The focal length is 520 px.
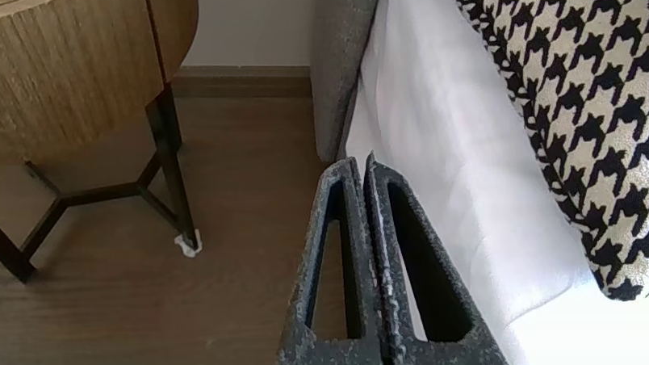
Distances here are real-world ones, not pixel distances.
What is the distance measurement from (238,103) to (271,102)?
6.9cm

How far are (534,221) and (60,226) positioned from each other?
85.8 centimetres

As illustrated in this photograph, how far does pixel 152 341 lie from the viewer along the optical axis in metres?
0.808

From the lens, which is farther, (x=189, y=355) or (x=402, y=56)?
(x=189, y=355)

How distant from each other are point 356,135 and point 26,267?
586 millimetres

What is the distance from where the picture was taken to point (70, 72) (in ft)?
1.296

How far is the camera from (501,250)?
0.267 m

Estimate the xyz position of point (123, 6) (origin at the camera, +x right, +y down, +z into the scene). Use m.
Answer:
(-0.155, -0.134, 0.395)

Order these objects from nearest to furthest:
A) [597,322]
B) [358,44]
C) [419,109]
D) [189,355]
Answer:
[597,322] < [419,109] < [358,44] < [189,355]

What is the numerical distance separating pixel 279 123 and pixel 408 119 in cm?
69.4

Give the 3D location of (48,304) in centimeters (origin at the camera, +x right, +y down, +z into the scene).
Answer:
(-45.1, 19.9, 82.6)

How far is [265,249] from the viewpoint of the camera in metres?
0.902

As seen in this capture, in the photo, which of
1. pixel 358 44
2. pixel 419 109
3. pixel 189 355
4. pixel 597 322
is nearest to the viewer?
pixel 597 322

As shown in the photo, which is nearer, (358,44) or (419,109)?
(419,109)

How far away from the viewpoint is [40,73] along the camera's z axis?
0.377 metres

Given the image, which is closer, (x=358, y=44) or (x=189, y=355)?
(x=358, y=44)

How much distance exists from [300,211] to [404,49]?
58.0 centimetres

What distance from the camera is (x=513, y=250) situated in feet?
0.870

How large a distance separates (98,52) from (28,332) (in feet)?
1.965

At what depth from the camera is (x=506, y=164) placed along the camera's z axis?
0.908 ft

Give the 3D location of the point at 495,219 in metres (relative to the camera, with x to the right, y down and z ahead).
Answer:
(0.087, 0.019, 0.272)

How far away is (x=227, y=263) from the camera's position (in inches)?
34.80

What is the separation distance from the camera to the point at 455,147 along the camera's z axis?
300mm
